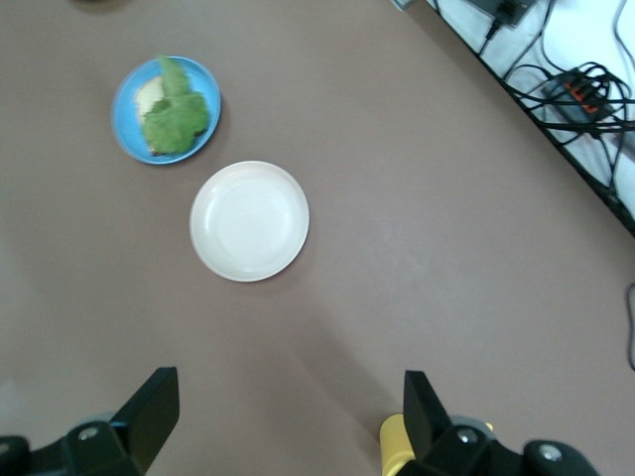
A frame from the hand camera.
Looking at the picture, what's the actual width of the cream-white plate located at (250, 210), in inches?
The cream-white plate located at (250, 210): about 7.9 in.
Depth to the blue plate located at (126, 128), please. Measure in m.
Somewhere near 0.686 m.
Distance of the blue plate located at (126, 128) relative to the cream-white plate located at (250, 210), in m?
They're about 0.279 m apart.
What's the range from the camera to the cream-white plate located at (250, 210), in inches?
25.5 in, roughly.
